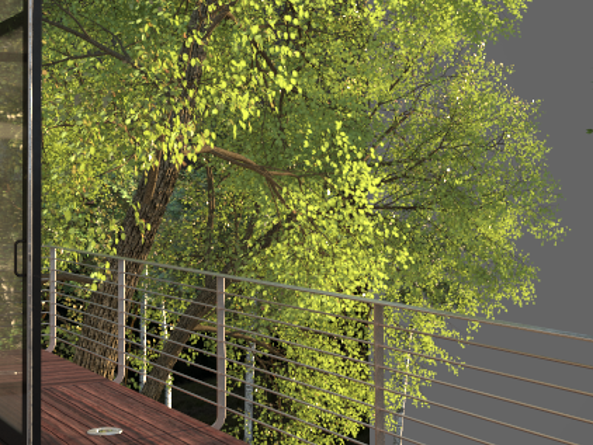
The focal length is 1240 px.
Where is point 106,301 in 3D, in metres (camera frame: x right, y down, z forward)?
(-1.63, 0.66, 10.82)

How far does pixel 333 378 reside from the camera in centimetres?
1973

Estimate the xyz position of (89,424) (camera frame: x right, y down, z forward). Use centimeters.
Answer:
(-106, 103, 653)

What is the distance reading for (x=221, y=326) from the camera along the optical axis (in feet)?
21.3

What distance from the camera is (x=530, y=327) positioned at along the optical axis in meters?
4.06

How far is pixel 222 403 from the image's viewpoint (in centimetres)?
649

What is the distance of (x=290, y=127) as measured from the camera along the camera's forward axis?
1510cm

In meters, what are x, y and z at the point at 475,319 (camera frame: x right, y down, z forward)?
(0.62, 0.33, 4.31)

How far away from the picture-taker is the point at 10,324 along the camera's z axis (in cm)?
602

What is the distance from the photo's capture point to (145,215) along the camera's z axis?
11115mm

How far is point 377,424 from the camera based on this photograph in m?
4.99

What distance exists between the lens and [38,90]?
5.77 m
